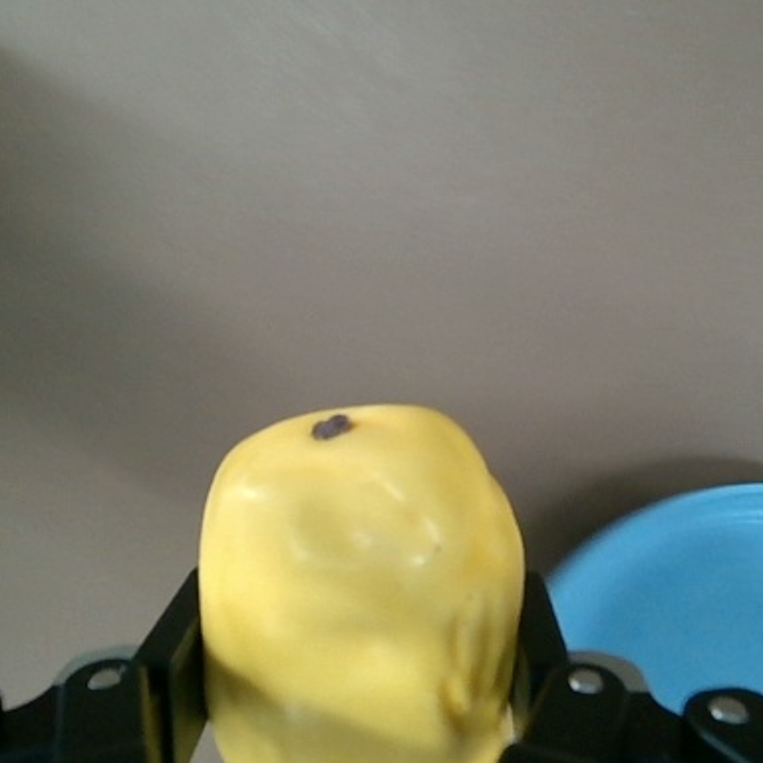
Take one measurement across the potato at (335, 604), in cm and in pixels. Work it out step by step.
Actual span ≈ 5.4 cm
Edge pixels: (199, 604), (521, 604)
Apparent span = 521 - 199 = 322 px
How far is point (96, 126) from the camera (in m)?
0.336
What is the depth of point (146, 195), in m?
0.334
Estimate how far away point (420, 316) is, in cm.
31.8
